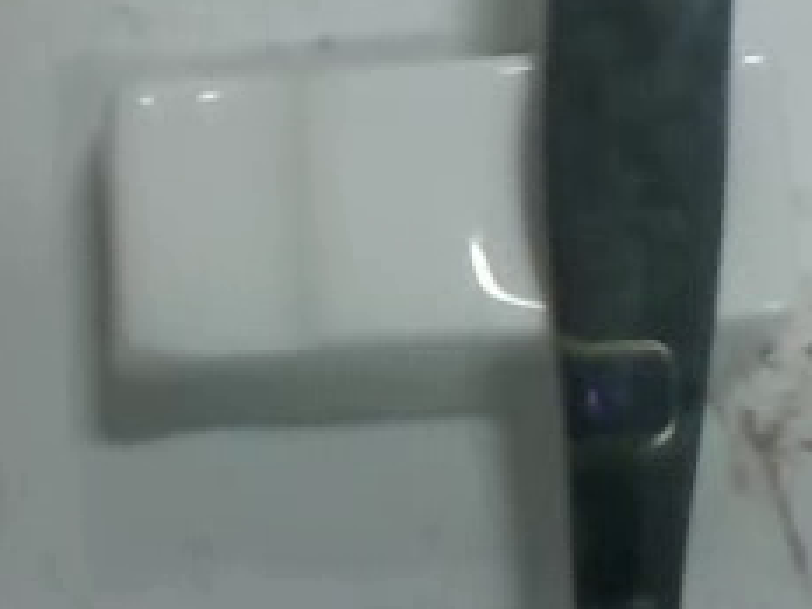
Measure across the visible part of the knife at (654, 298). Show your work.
Physical size ≈ 1.6 cm
Edges: (551, 295), (716, 301)
Size in the image = √((716 - 551)² + (301 - 295)²) = 165 px
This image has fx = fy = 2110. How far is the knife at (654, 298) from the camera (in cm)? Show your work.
Depth = focal length · physical size / size in the image = 2110 · 1.6 / 165 = 20.5 cm
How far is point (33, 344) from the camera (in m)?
0.23
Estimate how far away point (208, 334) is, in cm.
21.8
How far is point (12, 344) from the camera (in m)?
0.23
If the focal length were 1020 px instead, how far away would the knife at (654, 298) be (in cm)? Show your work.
Depth = focal length · physical size / size in the image = 1020 · 1.6 / 165 = 9.9 cm
